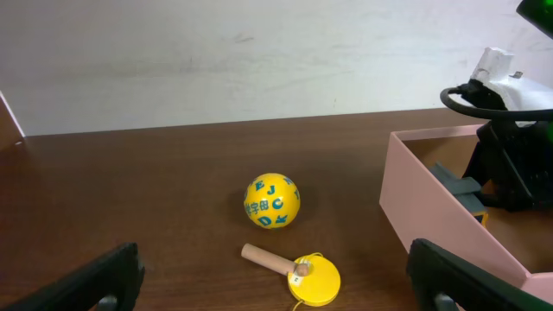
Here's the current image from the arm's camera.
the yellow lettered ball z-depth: 32.0 cm
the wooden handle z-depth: 28.7 cm
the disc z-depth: 25.6 cm
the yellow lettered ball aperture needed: 6.4 cm
